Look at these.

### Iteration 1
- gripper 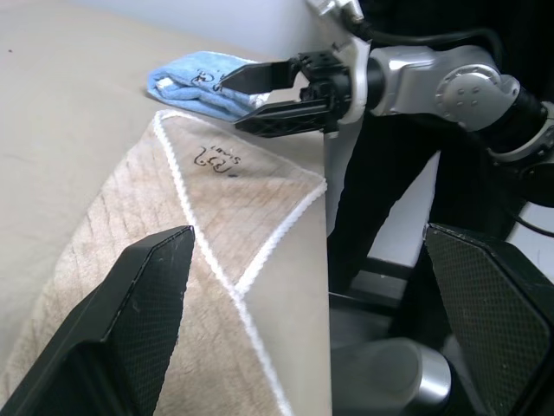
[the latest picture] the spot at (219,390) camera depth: 19.5 cm

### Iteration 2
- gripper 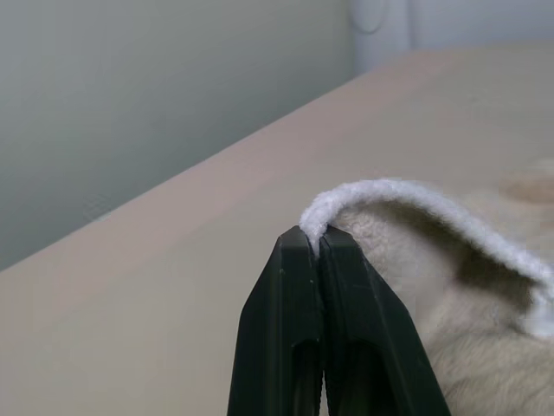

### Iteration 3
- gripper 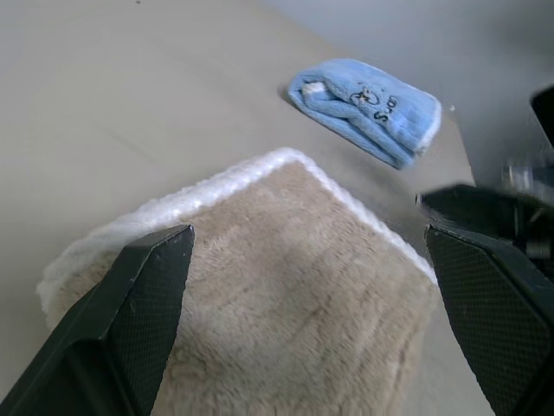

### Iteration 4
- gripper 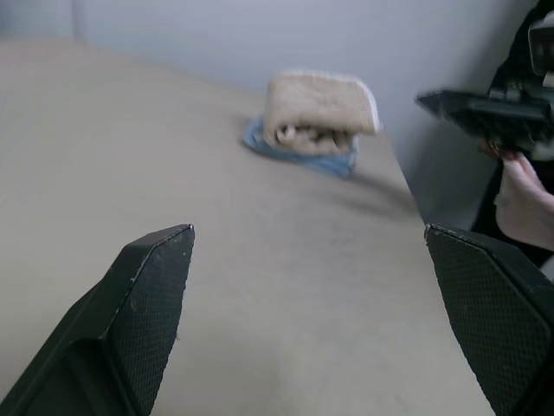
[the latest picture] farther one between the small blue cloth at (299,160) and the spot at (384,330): the small blue cloth at (299,160)
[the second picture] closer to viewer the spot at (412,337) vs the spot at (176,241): the spot at (412,337)
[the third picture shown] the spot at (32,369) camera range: 5.4 cm
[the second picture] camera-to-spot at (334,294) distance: 6.7 cm
